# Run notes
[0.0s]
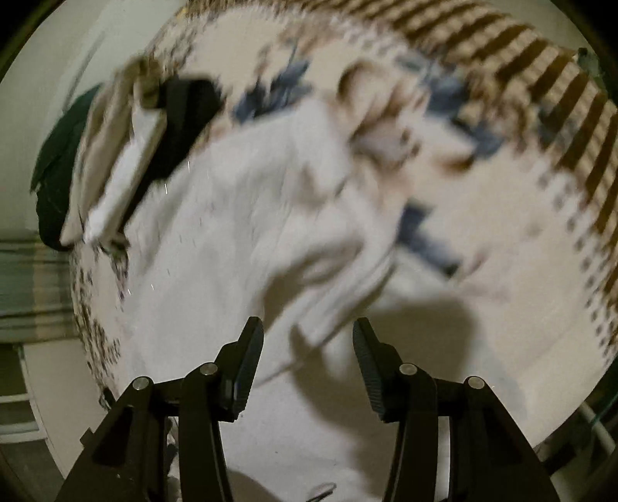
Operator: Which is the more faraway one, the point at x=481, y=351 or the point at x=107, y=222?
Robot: The point at x=107, y=222 is deeper.
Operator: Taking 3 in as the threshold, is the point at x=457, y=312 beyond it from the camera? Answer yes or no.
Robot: yes
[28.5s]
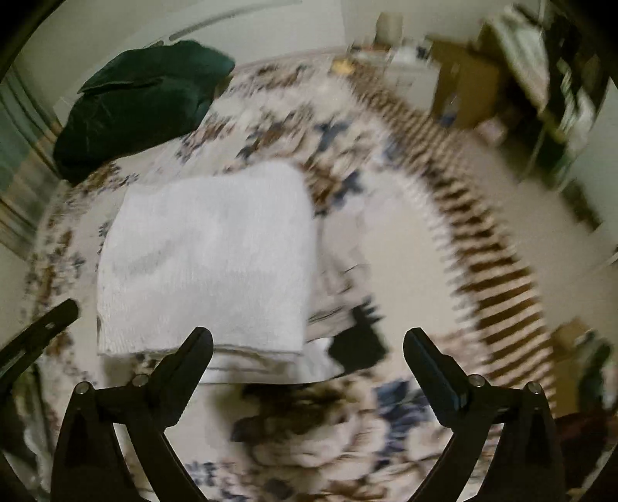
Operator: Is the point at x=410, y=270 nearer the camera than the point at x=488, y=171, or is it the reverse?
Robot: The point at x=410, y=270.
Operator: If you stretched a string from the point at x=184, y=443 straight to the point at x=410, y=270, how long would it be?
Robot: I'd say 18.8 in.
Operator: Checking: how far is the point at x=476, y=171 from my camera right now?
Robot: Approximately 37.9 in.
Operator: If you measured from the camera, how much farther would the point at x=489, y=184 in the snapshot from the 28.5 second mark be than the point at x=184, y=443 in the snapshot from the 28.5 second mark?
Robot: About 25.8 in.
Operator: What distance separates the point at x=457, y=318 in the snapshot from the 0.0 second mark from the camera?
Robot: Somewhere near 5.4 in.
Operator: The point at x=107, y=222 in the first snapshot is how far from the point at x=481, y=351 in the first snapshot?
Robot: approx 18.1 in
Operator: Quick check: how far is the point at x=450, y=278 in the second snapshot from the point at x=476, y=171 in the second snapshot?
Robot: Roughly 40.7 in.
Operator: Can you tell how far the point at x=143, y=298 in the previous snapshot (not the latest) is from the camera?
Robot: Approximately 12.6 in.
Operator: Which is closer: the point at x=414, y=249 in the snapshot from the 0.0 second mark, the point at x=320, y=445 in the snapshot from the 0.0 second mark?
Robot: The point at x=414, y=249 in the snapshot from the 0.0 second mark, I think.
